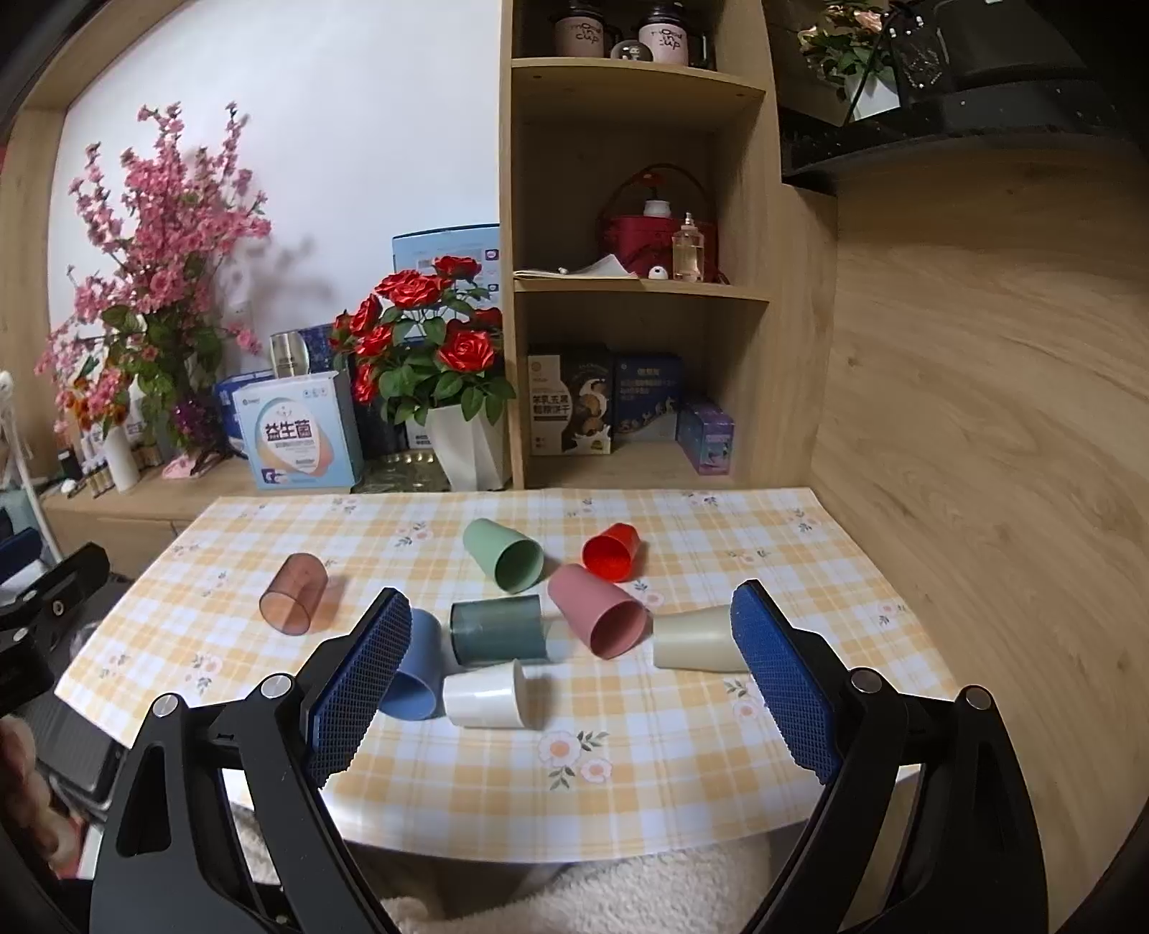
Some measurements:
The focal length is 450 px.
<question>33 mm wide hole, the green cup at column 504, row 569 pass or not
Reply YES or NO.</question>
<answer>NO</answer>
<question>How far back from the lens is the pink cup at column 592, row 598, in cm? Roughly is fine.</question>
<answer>43 cm</answer>
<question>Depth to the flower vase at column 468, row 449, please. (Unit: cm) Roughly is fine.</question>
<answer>74 cm</answer>
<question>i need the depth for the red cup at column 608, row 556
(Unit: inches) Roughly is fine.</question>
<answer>22 in</answer>
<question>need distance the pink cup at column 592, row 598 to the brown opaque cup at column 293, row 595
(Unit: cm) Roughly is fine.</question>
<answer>34 cm</answer>
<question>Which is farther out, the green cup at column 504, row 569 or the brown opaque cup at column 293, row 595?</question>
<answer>the green cup</answer>
